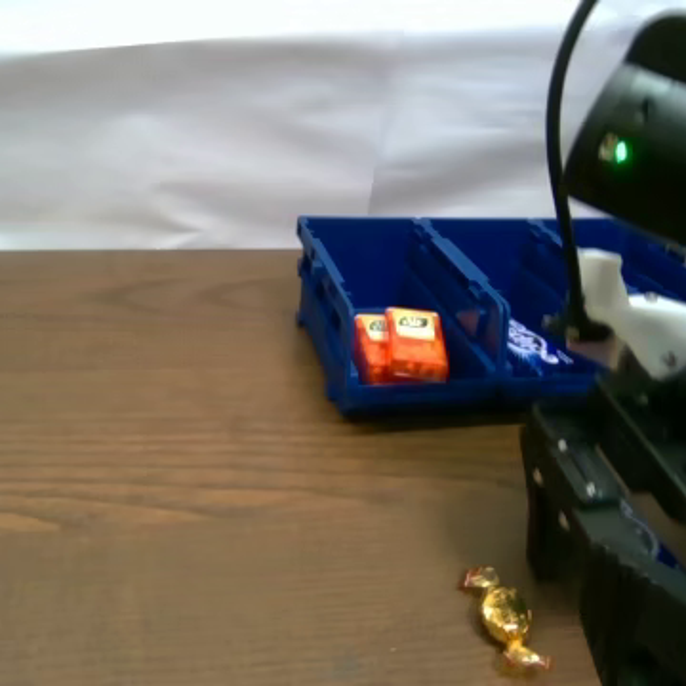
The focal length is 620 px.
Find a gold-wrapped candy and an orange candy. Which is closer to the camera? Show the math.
Gold-wrapped candy: pixel (504, 608), depth ≈ 27.0 cm
Orange candy: pixel (416, 330), depth ≈ 40.3 cm
Depths: 27.0 < 40.3
Closer to the camera: gold-wrapped candy
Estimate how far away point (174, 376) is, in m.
0.429
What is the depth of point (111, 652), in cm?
25.7
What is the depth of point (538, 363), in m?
0.436
